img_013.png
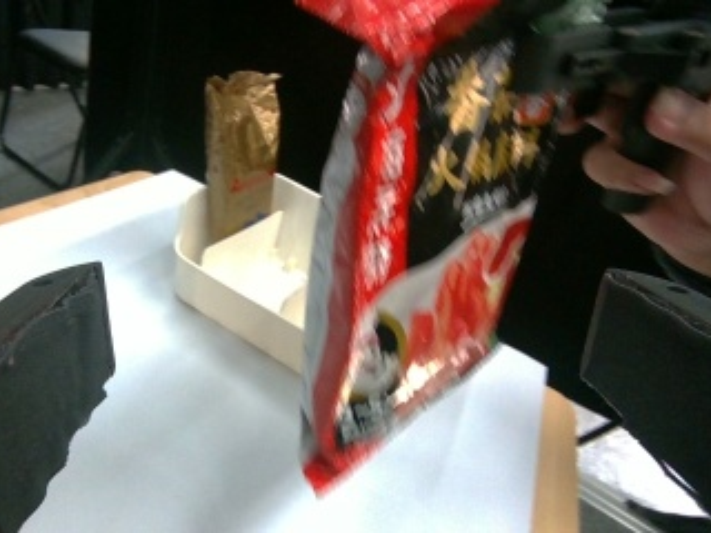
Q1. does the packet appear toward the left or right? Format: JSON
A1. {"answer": "left"}

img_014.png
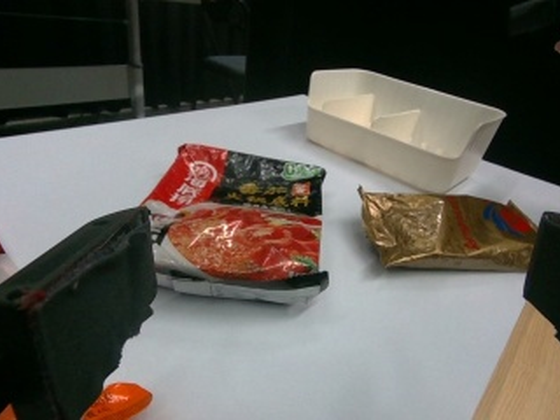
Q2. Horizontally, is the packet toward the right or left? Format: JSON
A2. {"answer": "right"}

